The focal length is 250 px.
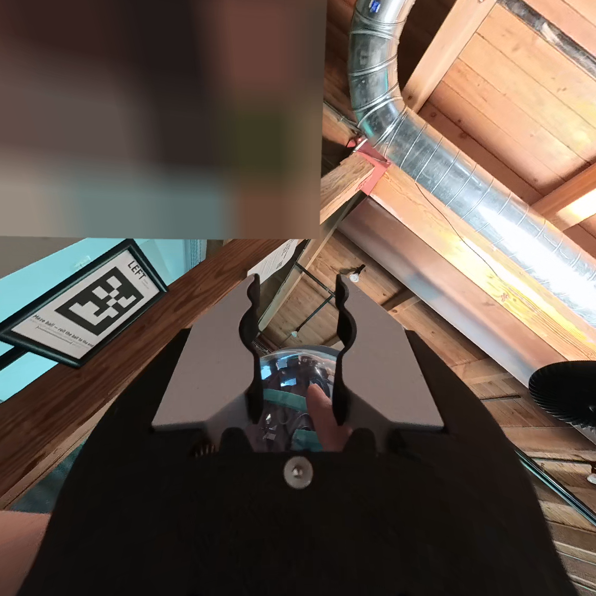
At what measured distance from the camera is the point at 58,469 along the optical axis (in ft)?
8.135

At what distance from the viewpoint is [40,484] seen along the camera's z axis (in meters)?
2.084

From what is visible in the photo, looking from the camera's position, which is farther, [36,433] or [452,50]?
[452,50]

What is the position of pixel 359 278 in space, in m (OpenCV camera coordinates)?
(0.825, -0.259, 3.333)

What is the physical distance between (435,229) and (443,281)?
1.496 ft

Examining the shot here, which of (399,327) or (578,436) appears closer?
(399,327)

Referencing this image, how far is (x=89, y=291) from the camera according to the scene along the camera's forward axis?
58.2cm

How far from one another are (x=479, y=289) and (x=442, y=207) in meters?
0.734

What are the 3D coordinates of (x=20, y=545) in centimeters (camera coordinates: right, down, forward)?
(-20.6, 18.4, 18.6)

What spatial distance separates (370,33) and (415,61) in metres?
0.842

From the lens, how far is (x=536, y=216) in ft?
4.525

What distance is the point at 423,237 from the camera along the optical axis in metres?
1.939

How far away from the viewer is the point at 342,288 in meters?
0.119

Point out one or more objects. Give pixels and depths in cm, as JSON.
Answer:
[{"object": "round silver duct", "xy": [451, 155], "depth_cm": 138.9}, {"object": "ball", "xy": [290, 374], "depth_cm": 19.3}, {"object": "black round fixture", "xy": [567, 390], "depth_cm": 97.3}]

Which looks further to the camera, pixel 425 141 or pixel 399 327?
pixel 425 141

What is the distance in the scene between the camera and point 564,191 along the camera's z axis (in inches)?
65.55

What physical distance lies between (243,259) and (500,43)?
206.1 cm

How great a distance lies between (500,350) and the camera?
2071mm
